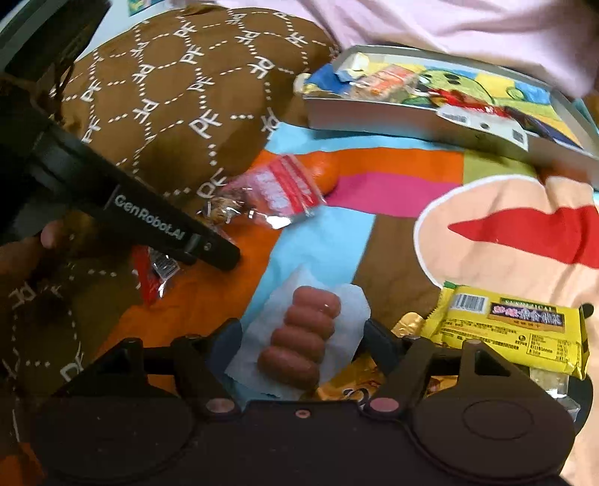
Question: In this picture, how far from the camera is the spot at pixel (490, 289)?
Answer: 16.0 cm

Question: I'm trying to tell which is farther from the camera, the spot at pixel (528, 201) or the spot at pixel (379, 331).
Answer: the spot at pixel (528, 201)

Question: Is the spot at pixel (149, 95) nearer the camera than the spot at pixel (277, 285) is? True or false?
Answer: false

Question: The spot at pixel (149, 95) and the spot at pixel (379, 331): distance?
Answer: 34.2 cm

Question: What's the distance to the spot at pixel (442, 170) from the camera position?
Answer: 20.1 cm

